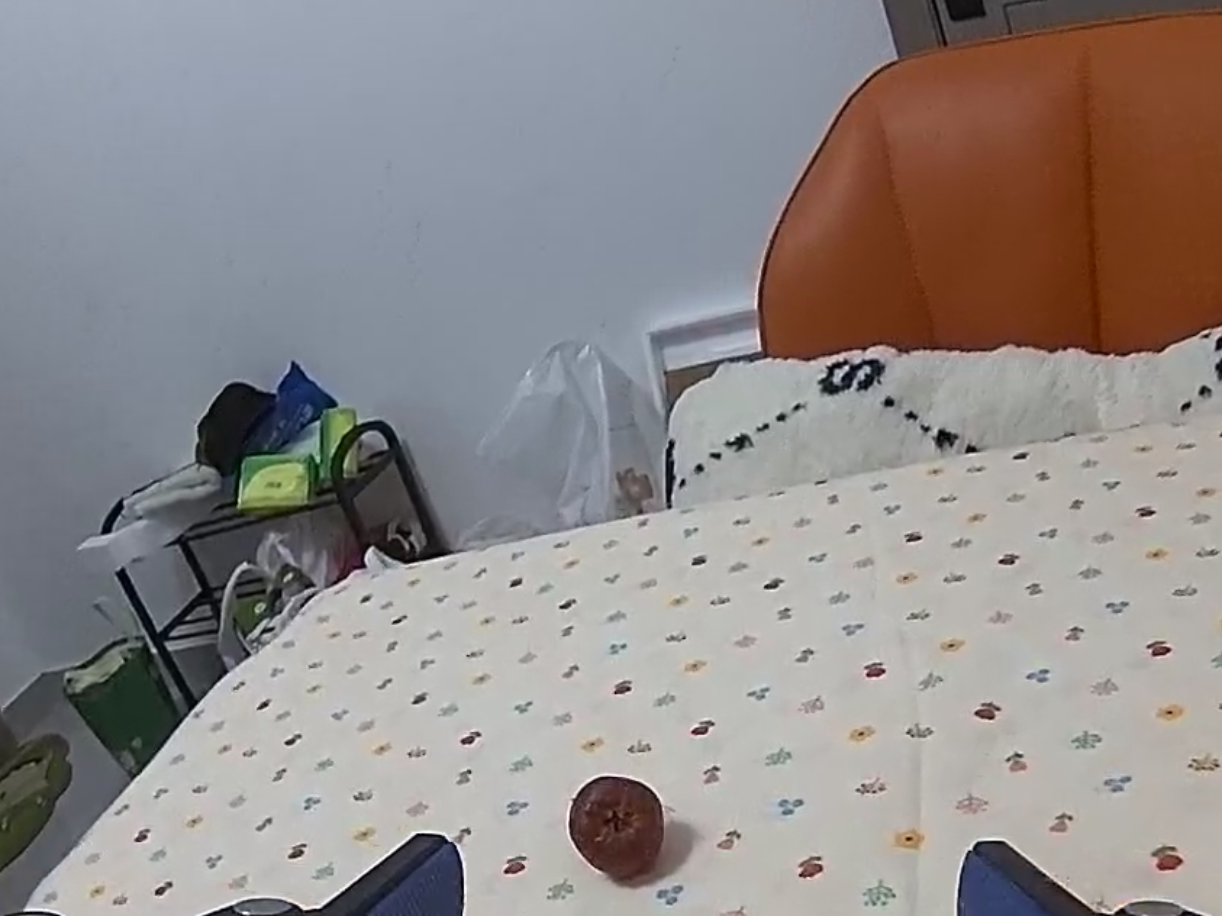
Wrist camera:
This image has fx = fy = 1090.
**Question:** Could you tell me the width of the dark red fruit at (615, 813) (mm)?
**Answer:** roughly 25 millimeters

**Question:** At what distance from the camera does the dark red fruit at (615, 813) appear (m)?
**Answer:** Around 0.274 meters.

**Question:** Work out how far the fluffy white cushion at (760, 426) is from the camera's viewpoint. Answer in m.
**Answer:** Around 0.735 meters.

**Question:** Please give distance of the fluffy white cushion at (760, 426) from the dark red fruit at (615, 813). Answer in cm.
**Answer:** Best guess: 49.6 centimeters.

